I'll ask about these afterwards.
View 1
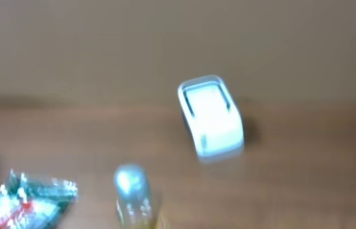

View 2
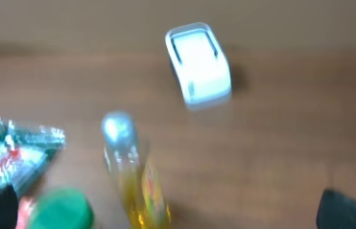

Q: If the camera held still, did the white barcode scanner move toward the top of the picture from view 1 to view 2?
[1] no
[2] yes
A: [2]
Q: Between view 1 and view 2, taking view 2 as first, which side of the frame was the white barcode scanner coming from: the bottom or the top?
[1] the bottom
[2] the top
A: [2]
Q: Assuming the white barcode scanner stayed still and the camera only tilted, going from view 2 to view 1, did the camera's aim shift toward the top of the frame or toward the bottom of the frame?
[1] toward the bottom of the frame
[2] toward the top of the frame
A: [2]
